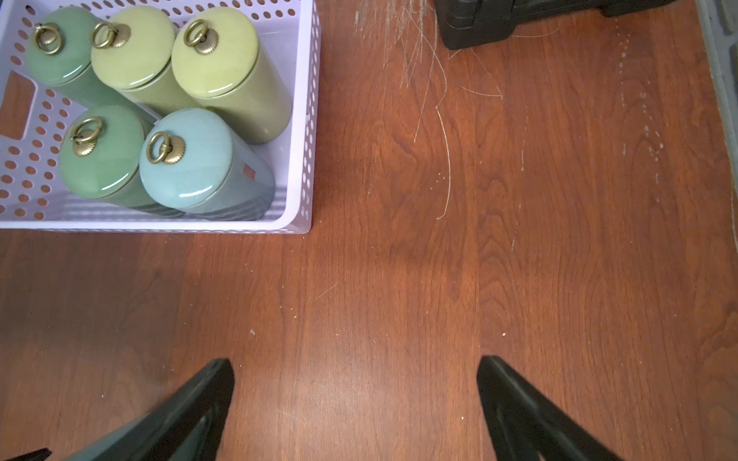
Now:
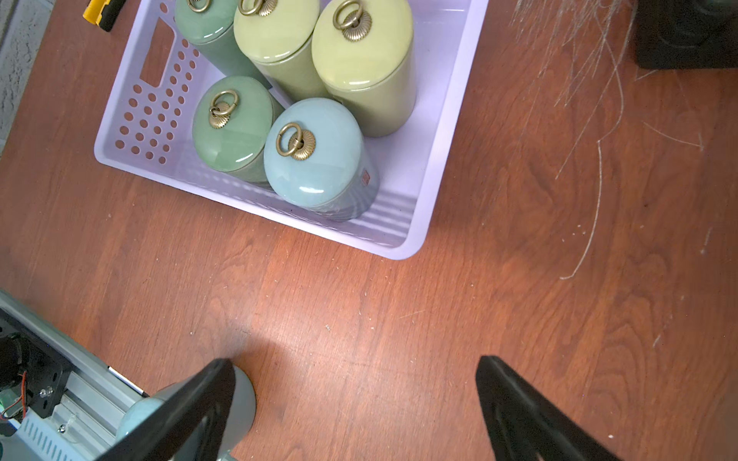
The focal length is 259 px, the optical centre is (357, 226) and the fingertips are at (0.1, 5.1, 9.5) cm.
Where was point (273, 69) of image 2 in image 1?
[141, 94]
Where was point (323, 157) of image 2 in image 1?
[196, 157]
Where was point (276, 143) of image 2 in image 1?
[146, 153]
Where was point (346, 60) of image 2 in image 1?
[203, 71]
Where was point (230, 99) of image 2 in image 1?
[93, 126]
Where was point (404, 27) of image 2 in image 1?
[248, 36]
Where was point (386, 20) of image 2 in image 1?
[231, 32]
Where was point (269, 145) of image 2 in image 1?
[142, 159]
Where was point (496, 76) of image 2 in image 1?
[352, 74]
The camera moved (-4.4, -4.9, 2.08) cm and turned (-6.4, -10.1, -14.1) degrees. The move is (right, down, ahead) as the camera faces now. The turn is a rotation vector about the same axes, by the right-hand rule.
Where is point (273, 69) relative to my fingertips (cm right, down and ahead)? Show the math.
Same point in image 1: (141, 94)
Lens distortion: small
Without the rotation = (141, 94) rotated by (6.4, 10.1, 14.1) degrees = (235, 30)
Shift in y = 30 - 69 = -39 px
Pixels from centre = 30 - 226 = -196 px
Depth = (focal length * move down - pixels from centre * move ahead) / shift = (259 * (-4.9) - (-196) * 2.08) / (-39) = (-1269.1 - (-407.68)) / (-39) = -861.42 / (-39) = 22.1 cm
Right of the camera: about -7.1 cm
Down from the camera: about -12.5 cm
From the fingertips = (right, down, depth) - fingertips = (-7.1, -12.5, 22.1) - (0.1, 5.1, 9.5) = (-7.2, -17.6, 12.6) cm
Is that point where the fingertips would close? no
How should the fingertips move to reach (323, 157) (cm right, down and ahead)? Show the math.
Same point in image 1: (196, 157)
Lens distortion: small
Without the rotation = (196, 157) rotated by (6.4, 10.1, 14.1) degrees = (271, 101)
Shift in y = 101 - 157 = -56 px
Pixels from centre = 101 - 226 = -125 px
Depth = (focal length * move down - pixels from centre * move ahead) / shift = (259 * (-4.9) - (-125) * 2.08) / (-56) = (-1269.1 - (-260)) / (-56) = -1009.1 / (-56) = 18.0 cm
Right of the camera: about -2.3 cm
Down from the camera: about -4.5 cm
From the fingertips = (right, down, depth) - fingertips = (-2.3, -4.5, 18.0) - (0.1, 5.1, 9.5) = (-2.4, -9.6, 8.5) cm
Is that point where the fingertips would close? no
